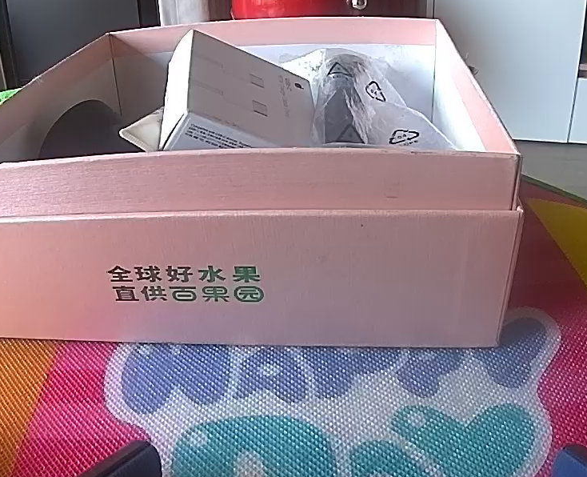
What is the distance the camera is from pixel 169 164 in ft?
0.524

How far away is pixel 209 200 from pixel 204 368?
0.181ft

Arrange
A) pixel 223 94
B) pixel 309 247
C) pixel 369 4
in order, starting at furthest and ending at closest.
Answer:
pixel 369 4, pixel 223 94, pixel 309 247

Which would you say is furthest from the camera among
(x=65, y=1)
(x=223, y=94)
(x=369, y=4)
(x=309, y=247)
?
(x=369, y=4)

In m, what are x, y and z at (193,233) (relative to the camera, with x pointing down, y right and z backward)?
(-0.002, -0.028, -0.169)

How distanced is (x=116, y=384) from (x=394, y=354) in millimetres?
89

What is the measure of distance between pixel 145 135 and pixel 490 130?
0.472ft

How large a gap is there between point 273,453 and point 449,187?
86mm

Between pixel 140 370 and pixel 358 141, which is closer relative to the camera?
pixel 140 370

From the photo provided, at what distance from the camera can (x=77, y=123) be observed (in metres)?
0.249

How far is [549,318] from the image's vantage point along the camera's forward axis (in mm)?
191

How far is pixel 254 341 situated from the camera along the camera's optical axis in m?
0.188

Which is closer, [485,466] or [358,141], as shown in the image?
[485,466]

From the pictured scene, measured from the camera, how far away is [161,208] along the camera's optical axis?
0.546 ft

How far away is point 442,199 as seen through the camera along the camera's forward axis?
157 mm

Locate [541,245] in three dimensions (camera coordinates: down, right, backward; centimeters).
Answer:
(0.1, 10.1, -23.0)

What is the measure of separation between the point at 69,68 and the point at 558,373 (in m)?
0.263

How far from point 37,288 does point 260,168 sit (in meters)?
0.088

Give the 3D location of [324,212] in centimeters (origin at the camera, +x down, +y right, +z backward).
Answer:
(-0.7, 0.8, -16.2)

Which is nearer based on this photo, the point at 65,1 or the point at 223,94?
the point at 223,94

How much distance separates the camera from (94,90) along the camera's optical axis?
1.012 ft

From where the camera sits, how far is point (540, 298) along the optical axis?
20.0 cm

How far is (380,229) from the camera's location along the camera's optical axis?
163 mm
